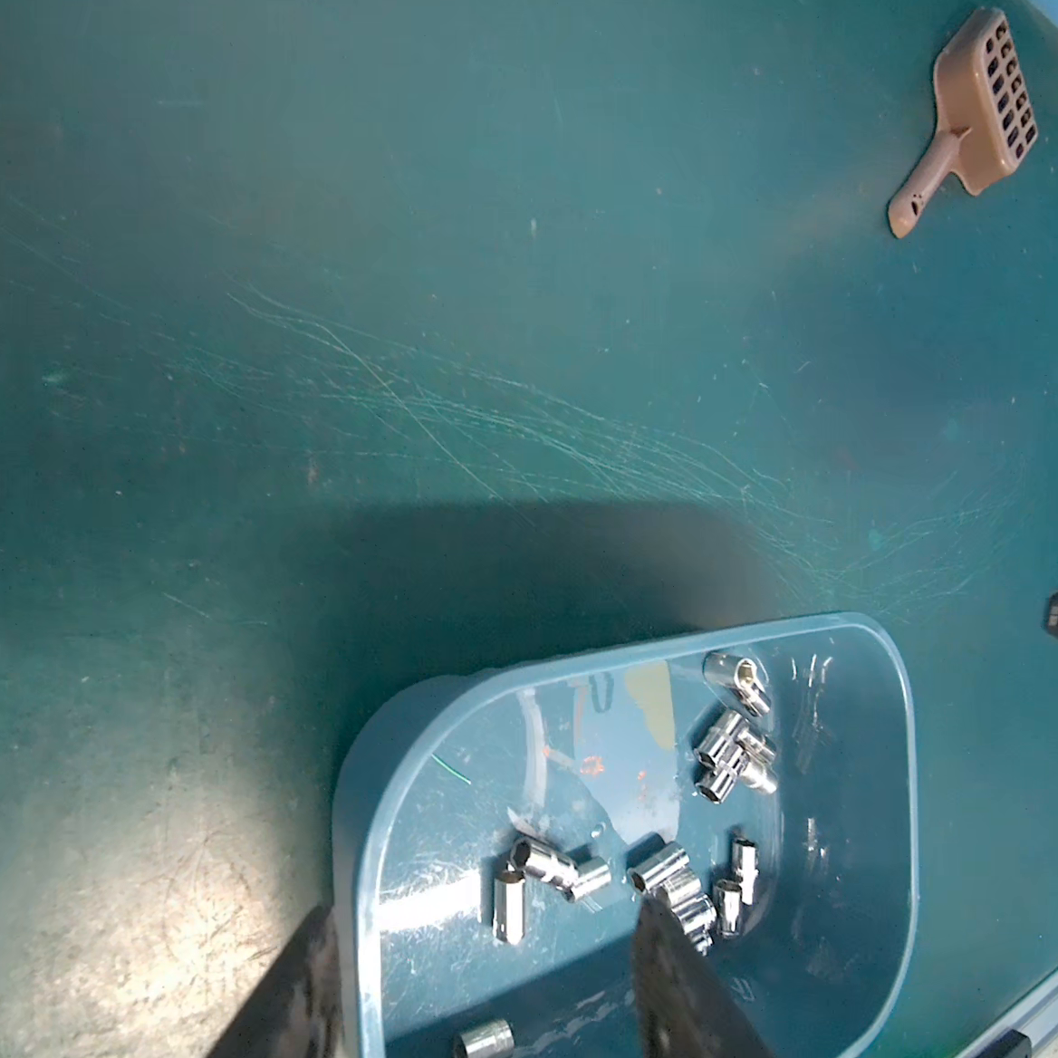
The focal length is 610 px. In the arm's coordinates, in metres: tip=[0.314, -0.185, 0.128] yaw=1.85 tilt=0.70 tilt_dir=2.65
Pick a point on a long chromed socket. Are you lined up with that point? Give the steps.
Long chromed socket: at (507, 885)
Going straight down, the gripper lands at: (378, 783)
Offset right in the image ≈ 0.068 m
Offset up in the image ≈ -0.064 m
Image right, in the arm's axes = (cos(yaw), sin(yaw)) = (cos(1.85), sin(1.85)) = (-0.276, 0.961)
Image up, in the arm's axes = (-sin(yaw), cos(yaw)) = (-0.961, -0.276)
Move = offset right * image right + offset up * image up = 0.068 * (-0.276, 0.961) + (-0.064) * (-0.961, -0.276) = (0.043, 0.083) m
Target = tip + move = (0.314, -0.185) + (0.043, 0.083) = (0.357, -0.102) m
Distance to move = sqrt(0.043^2 + 0.083^2) = 0.093 m
Lined up (within 0.02 m)? 0.093 >= 0.02, so no
